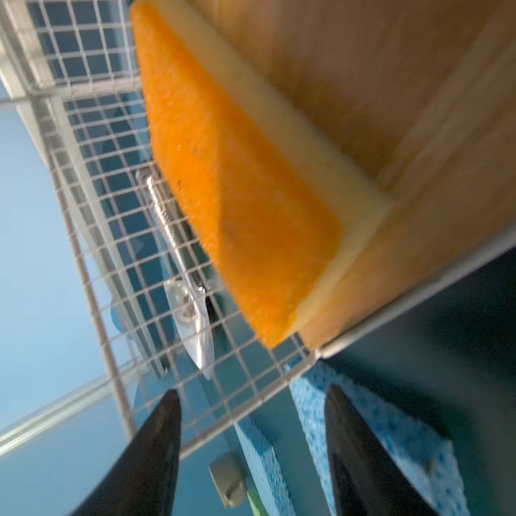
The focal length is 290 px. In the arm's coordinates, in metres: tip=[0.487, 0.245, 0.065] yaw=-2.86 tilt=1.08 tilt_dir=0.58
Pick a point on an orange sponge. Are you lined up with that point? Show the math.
Orange sponge: at (283, 208)
Going straight down, the gripper lands at: (336, 341)
Offset right in the image ≈ -0.012 m
Offset up in the image ≈ 0.058 m
Image right, in the arm's axes = (cos(yaw), sin(yaw)) = (cos(-2.86), sin(-2.86)) = (-0.961, -0.278)
Image up, in the arm's axes = (-sin(yaw), cos(yaw)) = (0.278, -0.961)
Move = offset right × image right + offset up × image up = -0.012 × (-0.961, -0.278) + 0.058 × (0.278, -0.961) = (0.028, -0.052) m
Target = tip + move = (0.487, 0.245) + (0.028, -0.052) = (0.515, 0.193) m
Length of the move = √(0.028² + (-0.052)²) = 0.059 m
Lined up (within 0.02 m)? 0.059 ≥ 0.02, so no
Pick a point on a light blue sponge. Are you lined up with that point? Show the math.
Light blue sponge: at (420, 452)
Going straight down, the gripper lands at: (336, 341)
Offset right in the image ≈ 0.037 m
Offset up in the image ≈ -0.004 m
Image right, in the arm's axes = (cos(yaw), sin(yaw)) = (cos(-2.86), sin(-2.86)) = (-0.961, -0.278)
Image up, in the arm's axes = (-sin(yaw), cos(yaw)) = (0.278, -0.961)
Move = offset right × image right + offset up × image up = 0.037 × (-0.961, -0.278) + (-0.004) × (0.278, -0.961) = (-0.037, -0.006) m
Target = tip + move = (0.487, 0.245) + (-0.037, -0.006) = (0.450, 0.239) m
Length of the move = √((-0.037)² + (-0.006)²) = 0.037 m
Lined up (within 0.02 m)? 0.037 ≥ 0.02, so no
